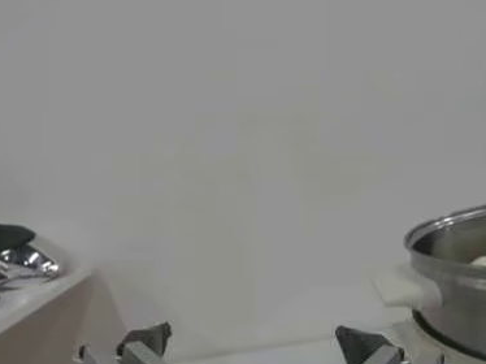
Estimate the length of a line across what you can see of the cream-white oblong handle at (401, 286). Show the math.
Actual size ≈ 5.5 cm
Edge pixels: (373, 286), (437, 286)
Size in pixels = 437 − 373 = 64 px
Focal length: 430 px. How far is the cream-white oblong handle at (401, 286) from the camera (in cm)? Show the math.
Depth = focal length × actual size / size in pixels = 430 × 5.5 / 64 = 37.0 cm
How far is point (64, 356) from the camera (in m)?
0.820
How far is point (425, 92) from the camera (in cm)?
68.1
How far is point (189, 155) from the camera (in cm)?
73.9
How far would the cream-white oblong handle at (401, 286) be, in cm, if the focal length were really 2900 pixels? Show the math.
Depth = focal length × actual size / size in pixels = 2900 × 5.5 / 64 = 249.2 cm
